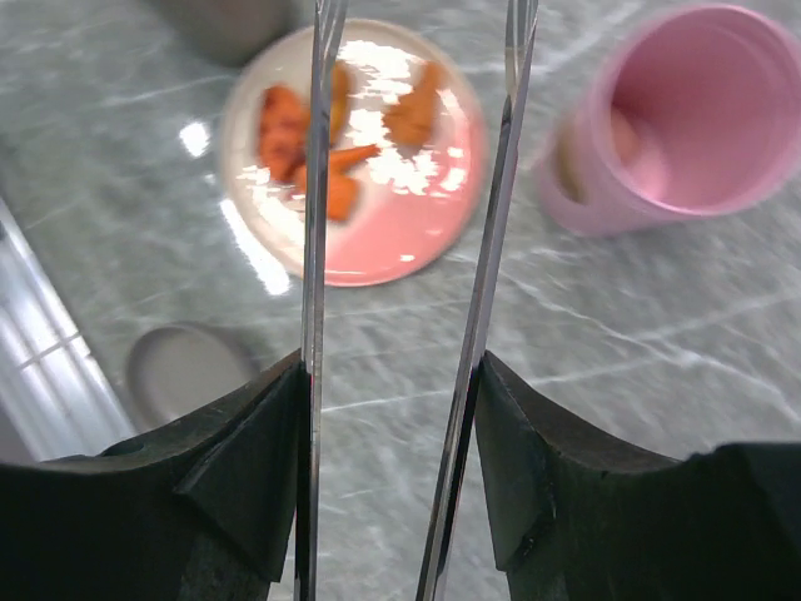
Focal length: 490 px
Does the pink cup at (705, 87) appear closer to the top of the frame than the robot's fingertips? Yes
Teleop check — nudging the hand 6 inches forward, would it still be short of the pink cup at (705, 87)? Yes
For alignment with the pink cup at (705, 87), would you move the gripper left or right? Right
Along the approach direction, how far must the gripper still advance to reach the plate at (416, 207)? ~0.227 metres
